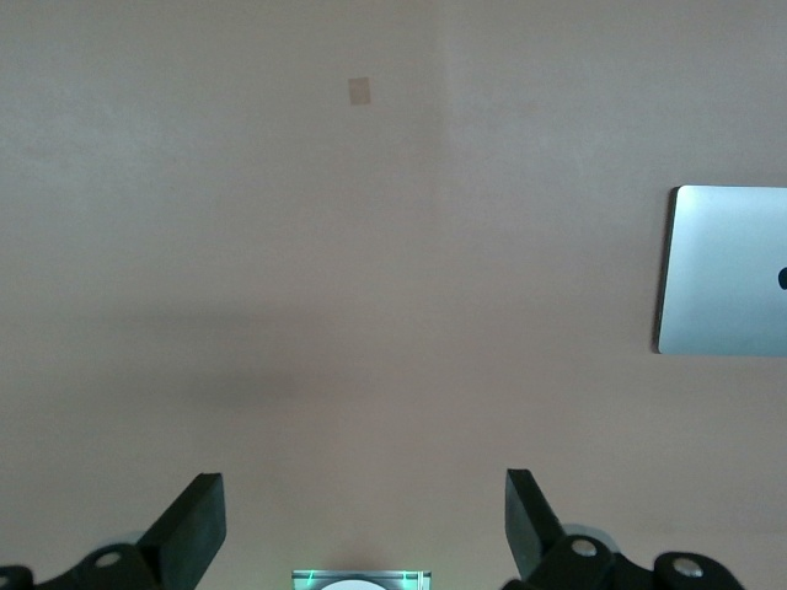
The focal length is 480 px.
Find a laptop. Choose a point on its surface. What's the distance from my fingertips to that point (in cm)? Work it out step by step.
Where the fingertips would meet: pixel (367, 480), depth ≈ 16.4 cm
Laptop: pixel (722, 306), depth ≈ 59.3 cm
Ahead = object depth - fingertip depth = 59.3 - 16.4 = 42.9 cm
Right of the fingertips ≈ 41.9 cm
Down from the fingertips ≈ -5.4 cm
Total distance = √(ahead² + right² + down²) = √(42.9² + 41.9² + (-5.4)²) = 60.2 cm
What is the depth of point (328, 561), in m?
0.666
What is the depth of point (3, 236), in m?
0.583
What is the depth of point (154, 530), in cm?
11.7
